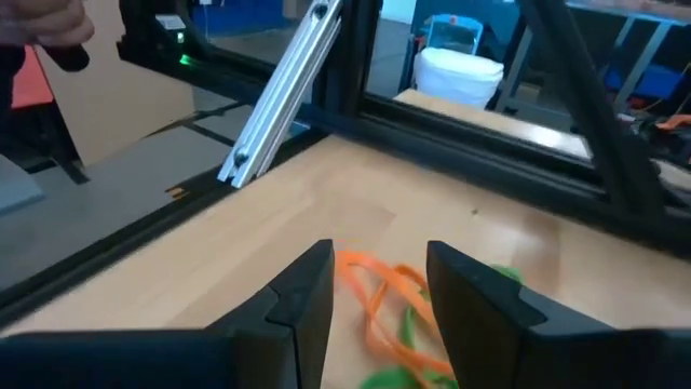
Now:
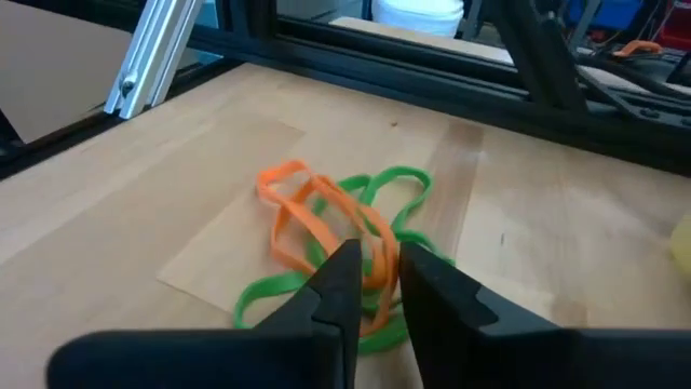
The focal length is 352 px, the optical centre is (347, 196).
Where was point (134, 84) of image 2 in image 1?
[247, 158]
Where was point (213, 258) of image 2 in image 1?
[337, 345]
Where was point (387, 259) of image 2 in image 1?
hidden
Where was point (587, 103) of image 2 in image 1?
[666, 209]
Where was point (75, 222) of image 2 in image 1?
[212, 294]
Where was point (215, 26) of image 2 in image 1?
[308, 101]
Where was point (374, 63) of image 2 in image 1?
[454, 149]
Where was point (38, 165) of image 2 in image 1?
[173, 232]
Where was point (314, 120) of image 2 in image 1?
[401, 202]
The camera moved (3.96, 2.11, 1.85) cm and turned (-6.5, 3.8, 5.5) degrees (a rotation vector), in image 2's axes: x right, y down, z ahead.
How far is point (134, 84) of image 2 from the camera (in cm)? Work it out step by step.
Match in image 1: (247, 158)
Lens distortion: small
Without the rotation = (247, 158) rotated by (6.5, -3.8, -5.5) degrees = (214, 127)
Disparity in x = 214 - 134 = 80 px
Pixels from centre = 214 - 347 = -133 px
Depth = (focal length * move right - pixels from centre * move ahead) / disparity = (352 * 3.96 - (-133) * 1.85) / 80 = (1393.92 - (-246.05)) / 80 = 1639.97 / 80 = 20.5 cm
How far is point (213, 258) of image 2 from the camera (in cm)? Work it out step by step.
Match in image 1: (337, 345)
Lens distortion: small
Without the rotation = (337, 345) rotated by (6.5, -3.8, -5.5) degrees = (326, 302)
Disparity in x = 326 - 213 = 113 px
Pixels from centre = 326 - 347 = -21 px
Depth = (focal length * move right - pixels from centre * move ahead) / disparity = (352 * 3.96 - (-21) * 1.85) / 113 = (1393.92 - (-38.85)) / 113 = 1432.77 / 113 = 12.7 cm
